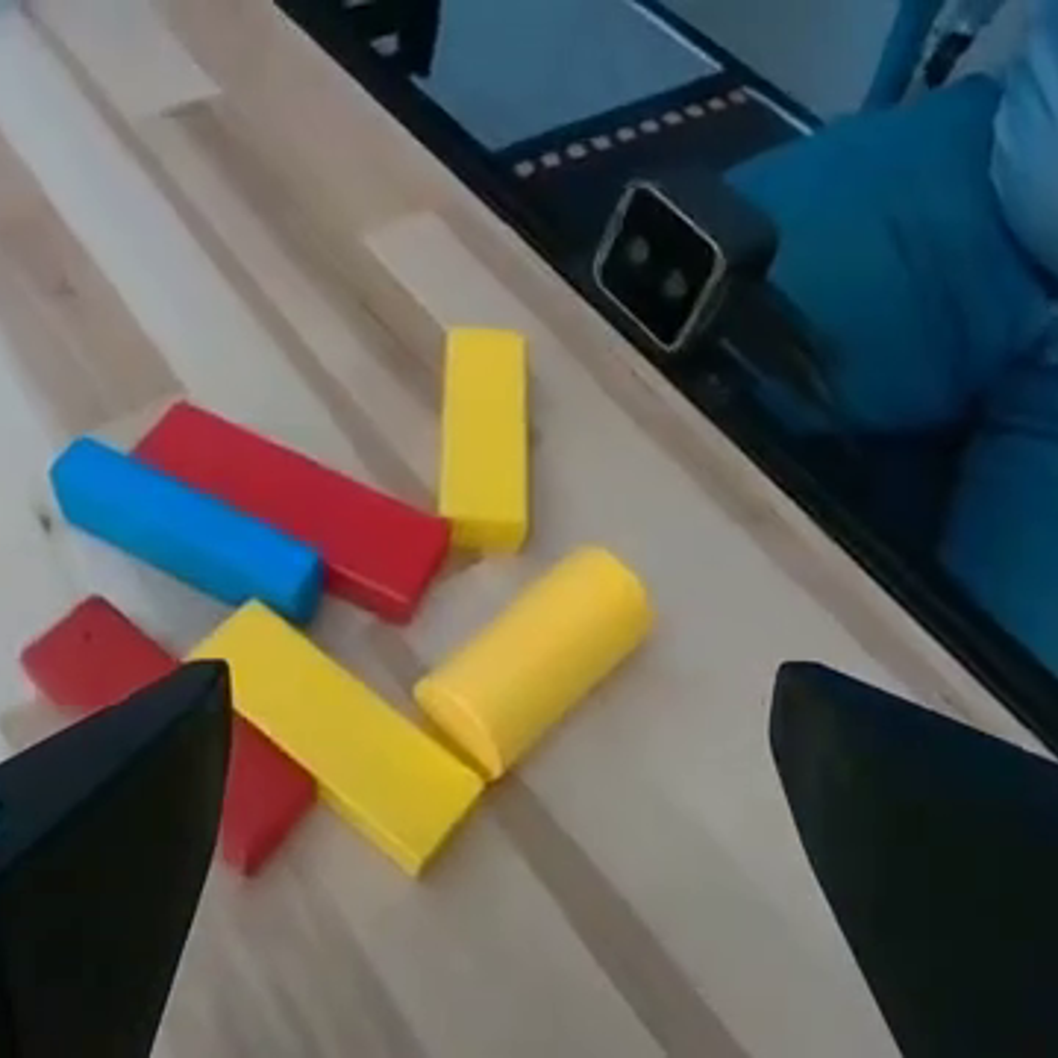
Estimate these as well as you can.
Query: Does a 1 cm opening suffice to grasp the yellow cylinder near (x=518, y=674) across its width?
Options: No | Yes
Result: No
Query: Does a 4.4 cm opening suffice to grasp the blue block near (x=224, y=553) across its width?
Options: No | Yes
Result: Yes
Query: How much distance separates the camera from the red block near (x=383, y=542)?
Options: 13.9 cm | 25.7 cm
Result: 25.7 cm
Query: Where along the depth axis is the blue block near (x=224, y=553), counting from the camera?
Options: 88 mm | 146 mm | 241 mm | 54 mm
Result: 241 mm
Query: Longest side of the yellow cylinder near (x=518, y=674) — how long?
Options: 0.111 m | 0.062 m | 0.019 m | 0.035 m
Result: 0.062 m
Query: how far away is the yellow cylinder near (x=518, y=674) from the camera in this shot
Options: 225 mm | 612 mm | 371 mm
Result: 225 mm
